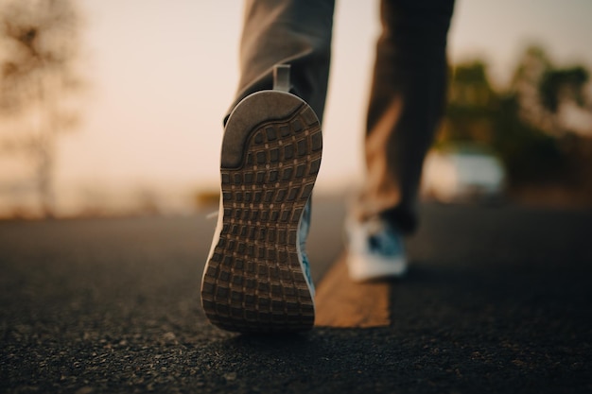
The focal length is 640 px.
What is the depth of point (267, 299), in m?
0.679
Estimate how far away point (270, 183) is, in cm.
68.9
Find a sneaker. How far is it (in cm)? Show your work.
Position in the image: (264, 217)
Opposite edges: (252, 331), (283, 70)
Span in pixels = sqrt((283 - 252)^2 + (331 - 70)^2) = 263 px
Physical span ≈ 28.0 cm
Distance from the camera = focal length * physical span / span in pixels = 640 * 28.0 / 263 = 68.1 cm
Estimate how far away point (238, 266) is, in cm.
68.2
